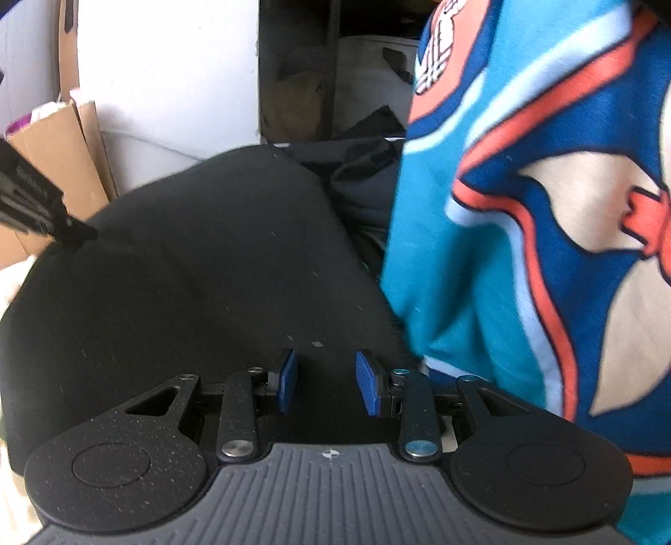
Operator: Tell me the distance from the viewpoint to the surface at 544,296.
(a) 20.0 centimeters
(b) 9.4 centimeters
Robot: (b)
Operator: Which is at less depth: the surface at 250,157 or the surface at 429,404?
(a) the surface at 429,404
(b) the surface at 250,157
Robot: (a)
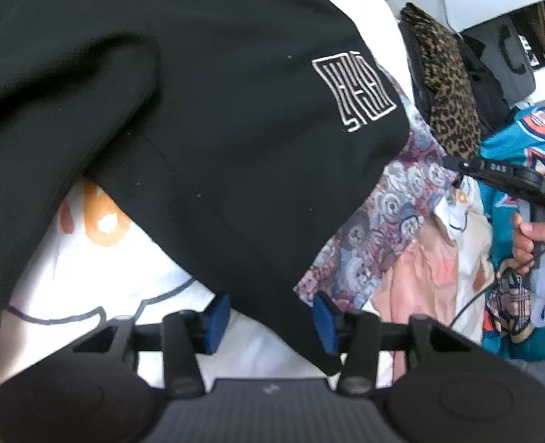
Operator: Tell me the distance from the viewpoint to the surface at 81,42.
(a) 10.9 centimeters
(b) 6.3 centimeters
Robot: (a)
Operator: Which is at less depth: the surface at 397,154 or the surface at 139,54?
(a) the surface at 397,154
(b) the surface at 139,54
Robot: (b)
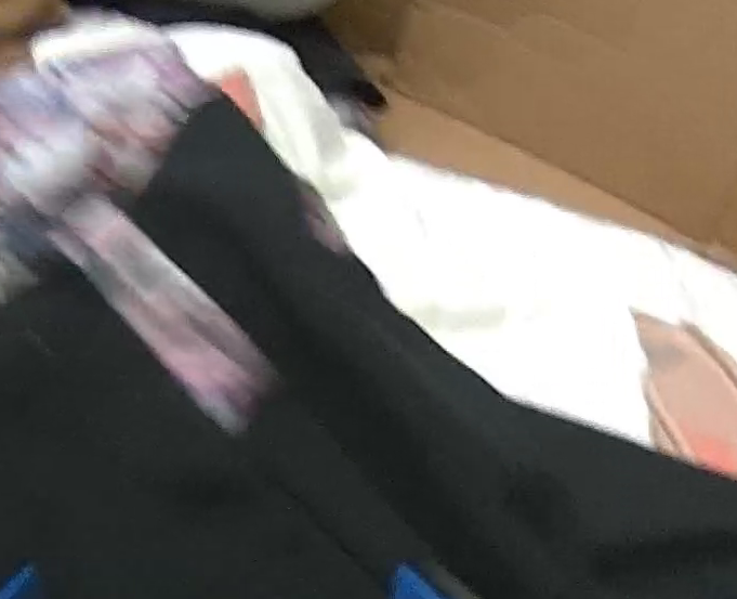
Operator: Tell me the distance from the viewpoint to the surface at 464,252.
(a) 19.1 centimeters
(b) 28.3 centimeters
(c) 41.9 centimeters
Robot: (c)
Operator: Which is at less depth: the surface at 447,184 or the surface at 392,48?
(a) the surface at 392,48
(b) the surface at 447,184
Robot: (b)
